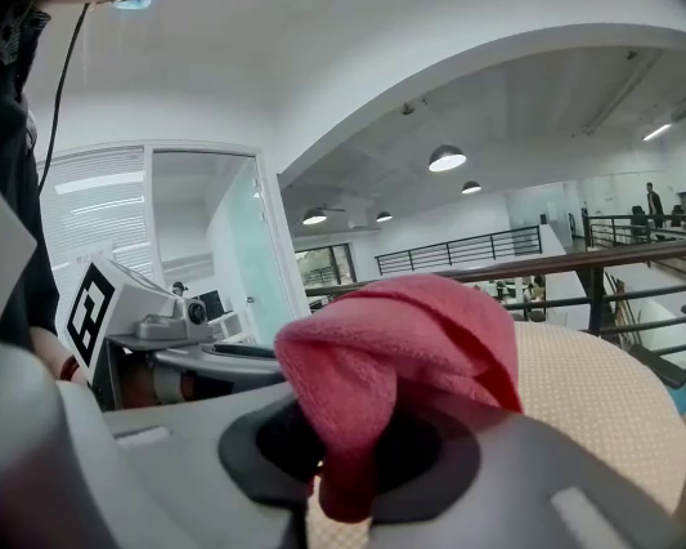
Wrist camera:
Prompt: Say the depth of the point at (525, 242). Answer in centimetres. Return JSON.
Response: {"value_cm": 453.9}

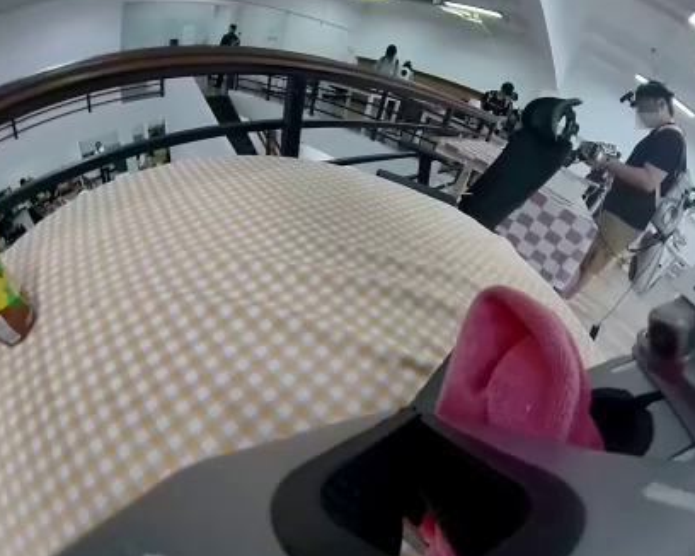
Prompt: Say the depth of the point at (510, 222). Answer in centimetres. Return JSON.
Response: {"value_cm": 122.0}

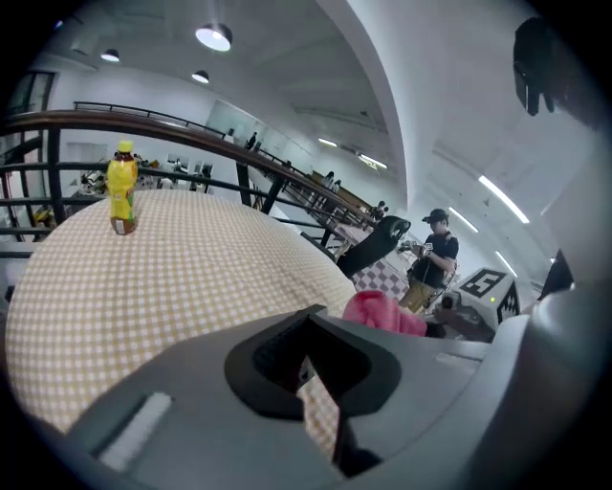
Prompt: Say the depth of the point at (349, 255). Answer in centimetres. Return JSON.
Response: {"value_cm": 115.2}

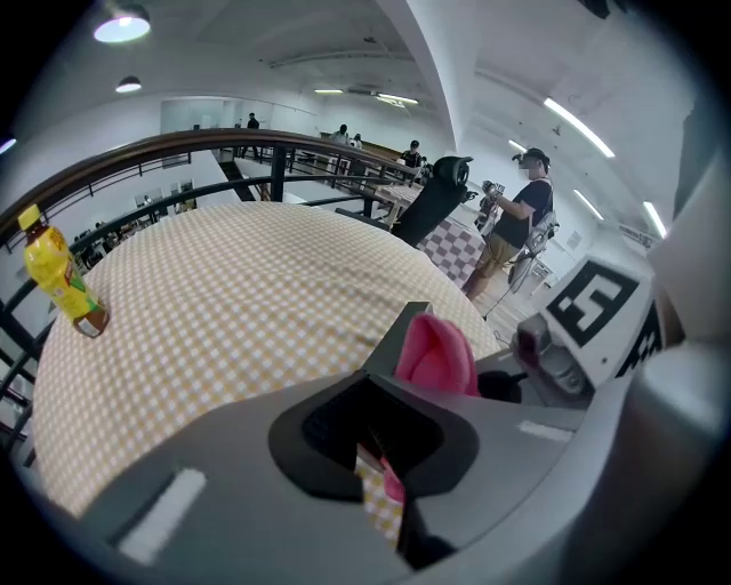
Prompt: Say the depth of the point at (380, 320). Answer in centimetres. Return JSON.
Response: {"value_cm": 28.1}

